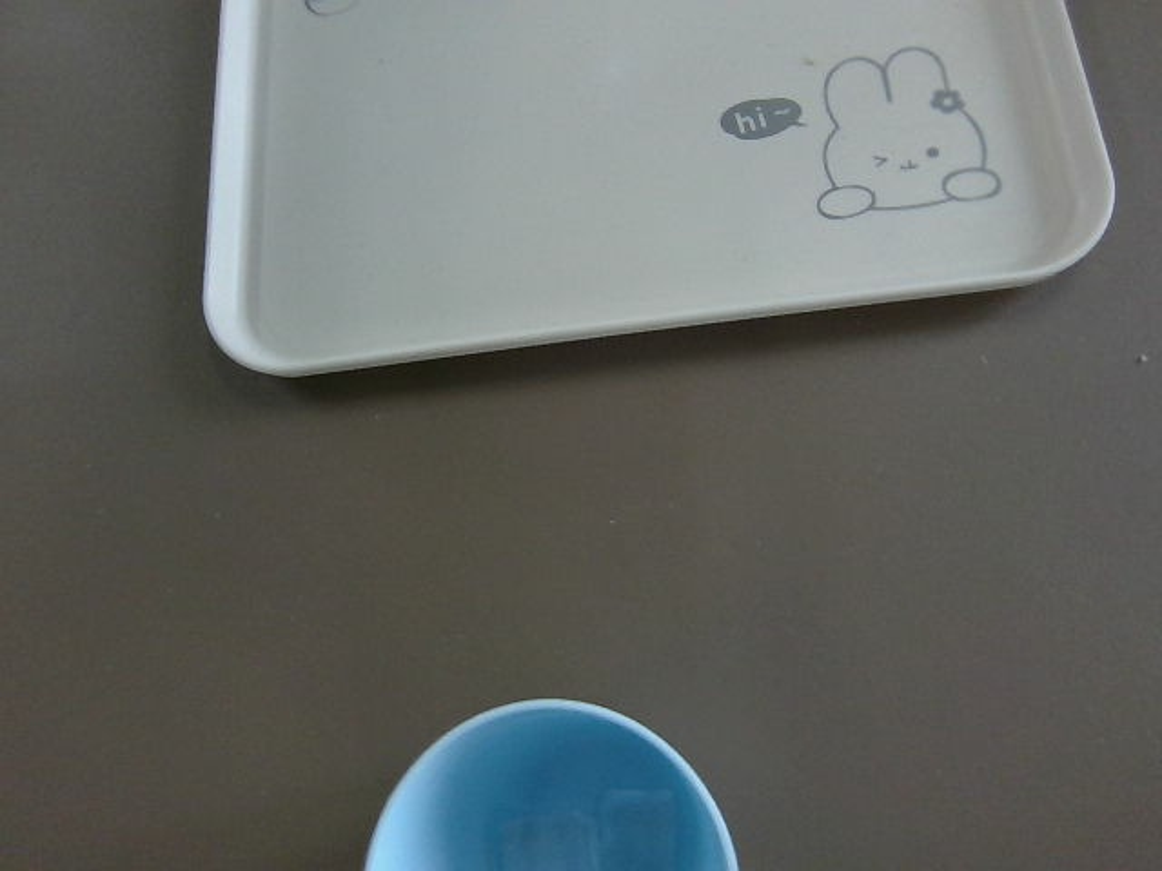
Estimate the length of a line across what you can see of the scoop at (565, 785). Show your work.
Physical size: about 6.8 cm
Edges: (398, 785), (703, 785)
Apparent size = 703 - 398 = 305 px
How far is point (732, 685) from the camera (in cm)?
25.3
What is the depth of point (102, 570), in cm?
29.2
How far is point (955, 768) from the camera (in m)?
0.24
